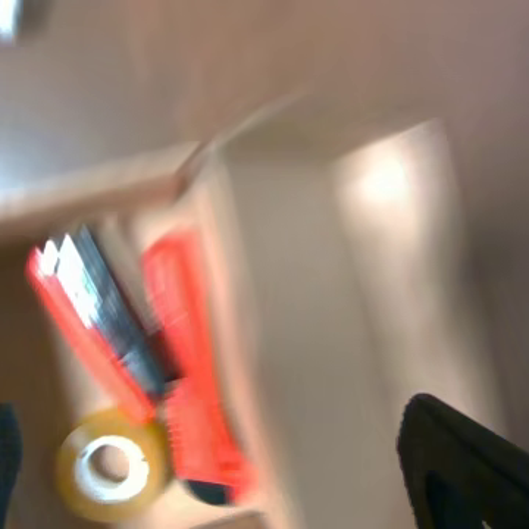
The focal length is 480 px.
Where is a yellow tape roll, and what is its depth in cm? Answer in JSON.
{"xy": [102, 498], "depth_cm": 26.4}
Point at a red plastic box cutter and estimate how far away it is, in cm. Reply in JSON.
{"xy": [209, 463], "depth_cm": 26.6}
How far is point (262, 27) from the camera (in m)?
0.286
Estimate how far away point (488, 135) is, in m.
0.301
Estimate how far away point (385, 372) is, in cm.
29.3
